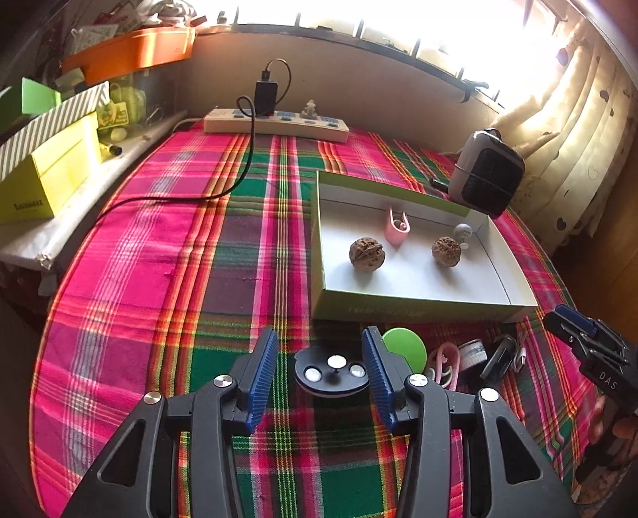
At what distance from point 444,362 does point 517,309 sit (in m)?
0.112

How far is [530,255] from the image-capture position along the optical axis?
0.325 meters

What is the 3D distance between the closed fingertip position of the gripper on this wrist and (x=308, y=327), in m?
0.035

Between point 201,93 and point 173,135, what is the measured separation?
0.624 feet

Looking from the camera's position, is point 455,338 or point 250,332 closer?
point 250,332

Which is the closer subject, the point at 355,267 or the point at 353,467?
the point at 353,467

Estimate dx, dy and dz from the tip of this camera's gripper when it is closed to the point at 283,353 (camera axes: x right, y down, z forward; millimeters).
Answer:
(-22, 18, 19)

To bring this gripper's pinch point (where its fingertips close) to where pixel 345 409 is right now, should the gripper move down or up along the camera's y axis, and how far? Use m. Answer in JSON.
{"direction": "down", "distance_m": 0.050}

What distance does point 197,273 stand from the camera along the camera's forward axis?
0.562 feet

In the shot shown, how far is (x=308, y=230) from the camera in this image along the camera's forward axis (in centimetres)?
22.5

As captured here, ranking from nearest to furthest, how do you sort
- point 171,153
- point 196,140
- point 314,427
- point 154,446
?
point 154,446 → point 314,427 → point 171,153 → point 196,140

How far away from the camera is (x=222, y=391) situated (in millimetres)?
71

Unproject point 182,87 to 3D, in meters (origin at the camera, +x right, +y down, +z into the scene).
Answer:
(-0.312, -0.421, 0.377)

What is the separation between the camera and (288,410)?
12.7 cm

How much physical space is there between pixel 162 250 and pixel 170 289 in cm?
4.2

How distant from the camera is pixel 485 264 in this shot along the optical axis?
257 millimetres

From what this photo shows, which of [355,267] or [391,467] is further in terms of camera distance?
[355,267]

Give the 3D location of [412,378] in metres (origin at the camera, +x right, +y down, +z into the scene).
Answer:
(0.033, 0.038, 0.076)

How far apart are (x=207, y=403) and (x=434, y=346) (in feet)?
0.551

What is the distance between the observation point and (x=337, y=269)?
0.199 m

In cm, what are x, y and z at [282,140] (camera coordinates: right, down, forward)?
(-6.0, -21.3, 35.6)

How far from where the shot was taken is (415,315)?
0.551 feet

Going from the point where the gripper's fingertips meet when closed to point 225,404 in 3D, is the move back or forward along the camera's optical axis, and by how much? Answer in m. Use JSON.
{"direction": "back", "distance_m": 0.062}

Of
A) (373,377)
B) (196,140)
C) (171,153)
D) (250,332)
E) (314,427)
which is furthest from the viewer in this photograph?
(196,140)

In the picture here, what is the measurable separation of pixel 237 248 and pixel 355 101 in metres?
0.486

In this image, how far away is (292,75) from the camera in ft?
1.357

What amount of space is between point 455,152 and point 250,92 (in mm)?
539
